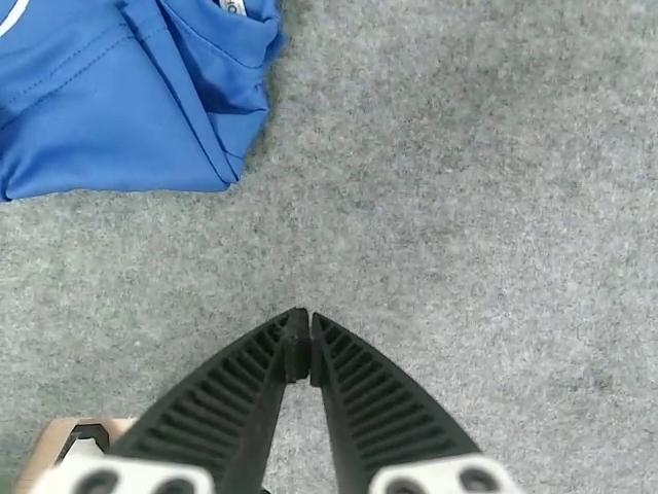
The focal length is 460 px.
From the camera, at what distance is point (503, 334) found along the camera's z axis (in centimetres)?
28.1

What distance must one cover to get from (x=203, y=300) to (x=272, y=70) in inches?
4.92

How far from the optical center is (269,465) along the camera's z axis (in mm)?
277

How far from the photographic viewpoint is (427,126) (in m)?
0.248

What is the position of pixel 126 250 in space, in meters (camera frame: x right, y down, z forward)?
(-0.110, 0.002, 0.241)

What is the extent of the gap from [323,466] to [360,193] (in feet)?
0.540

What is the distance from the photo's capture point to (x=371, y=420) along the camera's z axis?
0.298 feet

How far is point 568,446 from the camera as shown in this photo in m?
0.304

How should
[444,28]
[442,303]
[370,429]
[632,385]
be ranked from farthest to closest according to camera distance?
[632,385] → [442,303] → [444,28] → [370,429]

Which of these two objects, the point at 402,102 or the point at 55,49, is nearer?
the point at 55,49

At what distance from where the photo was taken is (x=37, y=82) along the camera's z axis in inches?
7.96

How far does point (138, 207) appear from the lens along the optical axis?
0.237 metres

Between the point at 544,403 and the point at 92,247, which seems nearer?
the point at 92,247

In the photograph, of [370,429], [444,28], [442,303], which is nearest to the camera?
[370,429]

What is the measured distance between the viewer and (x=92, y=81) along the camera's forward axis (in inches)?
7.94

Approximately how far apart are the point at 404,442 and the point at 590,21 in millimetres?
256

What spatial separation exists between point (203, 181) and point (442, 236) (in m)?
0.133

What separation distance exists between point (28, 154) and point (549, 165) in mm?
264

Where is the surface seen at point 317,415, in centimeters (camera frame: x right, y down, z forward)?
(-1.3, 9.9, 27.3)

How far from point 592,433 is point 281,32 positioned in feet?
1.007

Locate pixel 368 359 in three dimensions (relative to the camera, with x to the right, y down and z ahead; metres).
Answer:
(0.007, 0.027, 0.112)

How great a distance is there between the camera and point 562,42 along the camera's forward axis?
24.7 centimetres
